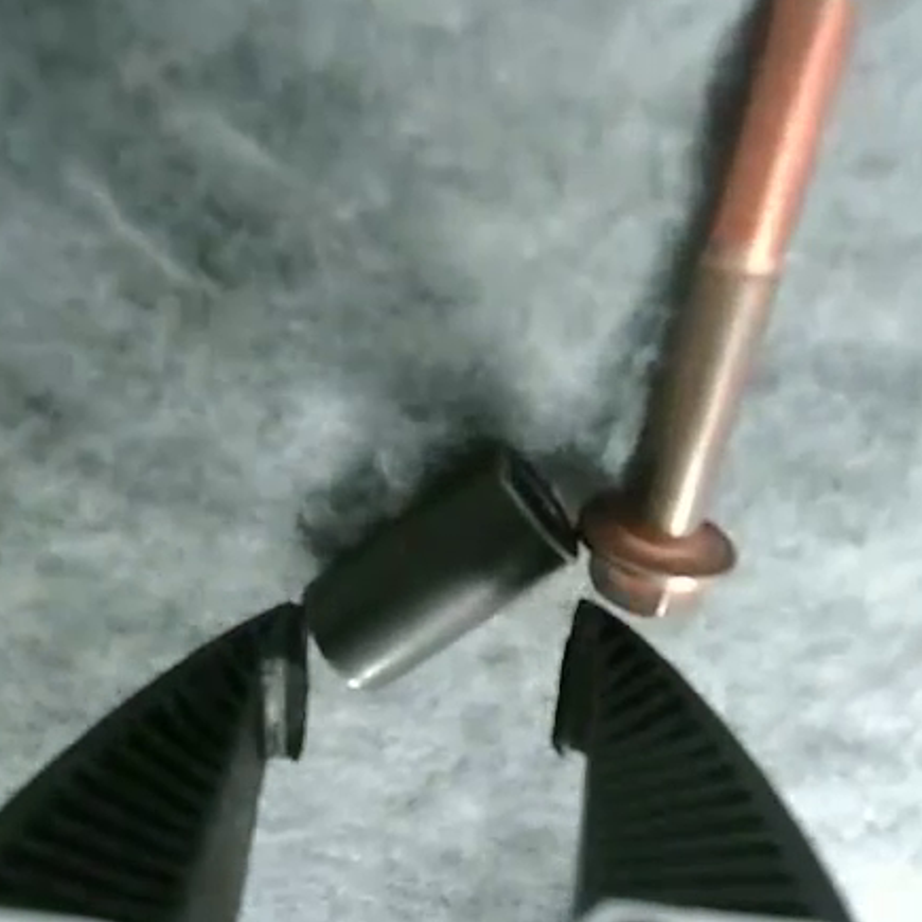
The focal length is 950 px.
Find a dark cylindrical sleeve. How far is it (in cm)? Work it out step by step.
Pixel: (437, 562)
Edges: (320, 653), (552, 489)
Size in the image = √((552 - 320)² + (653 - 489)²) = 284 px
True size ≈ 3.8 cm
Distance = focal length × true size / size in the image = 950 × 3.8 / 284 = 12.7 cm
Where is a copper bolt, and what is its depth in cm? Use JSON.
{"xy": [723, 308], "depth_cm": 11.0}
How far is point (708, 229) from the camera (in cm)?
11.1
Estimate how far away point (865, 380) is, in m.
0.122
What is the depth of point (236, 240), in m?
0.110
